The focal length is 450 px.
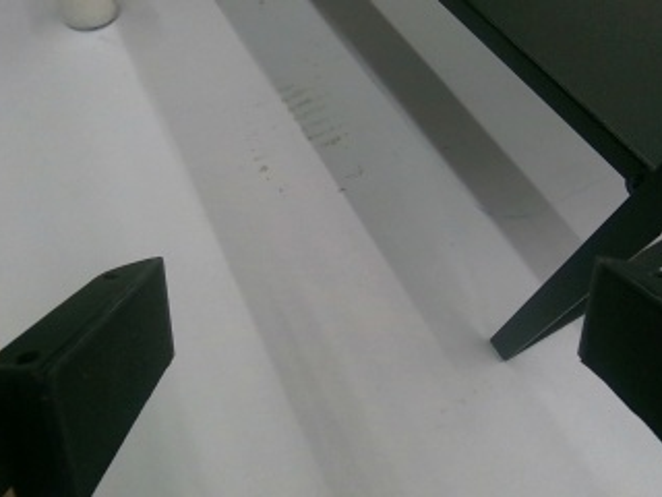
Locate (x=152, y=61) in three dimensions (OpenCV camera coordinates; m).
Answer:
(-0.175, -0.183, 0.438)

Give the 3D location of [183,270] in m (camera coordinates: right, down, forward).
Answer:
(-0.105, 0.015, 0.319)

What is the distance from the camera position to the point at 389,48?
45.2 cm

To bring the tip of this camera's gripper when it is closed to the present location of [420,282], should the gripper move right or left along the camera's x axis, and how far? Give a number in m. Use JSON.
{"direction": "right", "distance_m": 0.055}

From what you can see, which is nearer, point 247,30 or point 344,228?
point 344,228

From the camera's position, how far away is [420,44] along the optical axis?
0.456 m

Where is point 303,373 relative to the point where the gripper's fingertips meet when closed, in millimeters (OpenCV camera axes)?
(-27, 74, 175)

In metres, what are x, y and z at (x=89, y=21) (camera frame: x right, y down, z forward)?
(-0.248, -0.233, 0.460)

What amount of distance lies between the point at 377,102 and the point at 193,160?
17.2 centimetres

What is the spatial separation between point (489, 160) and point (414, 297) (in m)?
0.146

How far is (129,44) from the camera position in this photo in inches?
17.76

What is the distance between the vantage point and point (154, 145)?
37.9 cm

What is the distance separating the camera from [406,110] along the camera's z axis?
0.407 meters

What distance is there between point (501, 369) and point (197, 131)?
0.306 metres

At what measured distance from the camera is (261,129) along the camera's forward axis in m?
0.392

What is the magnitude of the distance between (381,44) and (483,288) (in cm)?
27.9

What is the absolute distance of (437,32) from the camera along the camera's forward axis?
18.38 inches

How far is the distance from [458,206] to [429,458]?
18.7cm

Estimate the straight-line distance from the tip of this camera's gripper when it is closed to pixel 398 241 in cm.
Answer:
23.0

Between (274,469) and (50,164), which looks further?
(50,164)

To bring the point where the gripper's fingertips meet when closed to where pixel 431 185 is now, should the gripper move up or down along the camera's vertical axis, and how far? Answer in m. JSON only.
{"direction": "up", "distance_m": 0.058}

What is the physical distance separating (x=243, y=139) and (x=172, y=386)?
0.209m

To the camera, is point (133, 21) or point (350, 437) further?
point (133, 21)

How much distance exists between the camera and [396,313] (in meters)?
0.310

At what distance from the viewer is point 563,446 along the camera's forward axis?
275mm
